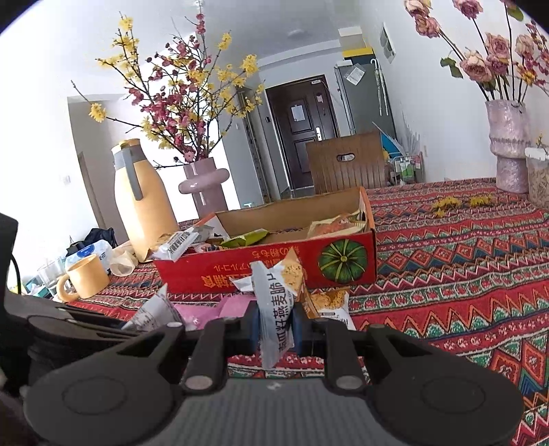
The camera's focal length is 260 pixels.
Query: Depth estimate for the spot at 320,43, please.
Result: The depth is 3295 millimeters.
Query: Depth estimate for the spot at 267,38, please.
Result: The depth is 2912 millimeters.
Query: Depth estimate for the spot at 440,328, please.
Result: The depth is 194 millimeters.
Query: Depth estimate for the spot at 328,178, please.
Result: The depth is 1253 millimeters.
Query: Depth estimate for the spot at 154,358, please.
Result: The depth is 63 millimeters.
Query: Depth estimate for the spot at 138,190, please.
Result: The depth is 512 millimeters.
